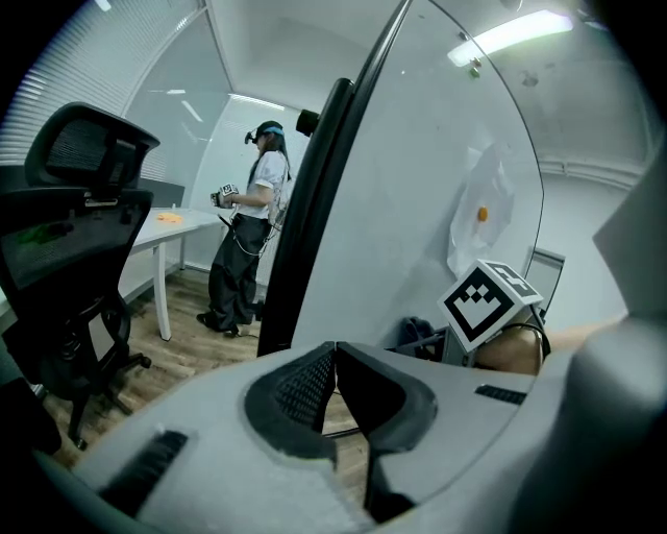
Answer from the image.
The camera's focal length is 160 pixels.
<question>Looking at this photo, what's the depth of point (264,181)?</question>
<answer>0.866 metres</answer>
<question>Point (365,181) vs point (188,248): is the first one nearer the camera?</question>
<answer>yep</answer>
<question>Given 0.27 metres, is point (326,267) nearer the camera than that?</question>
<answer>yep</answer>
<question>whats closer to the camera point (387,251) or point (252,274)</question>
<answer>point (387,251)</answer>
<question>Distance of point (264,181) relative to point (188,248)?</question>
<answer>1.526 metres</answer>
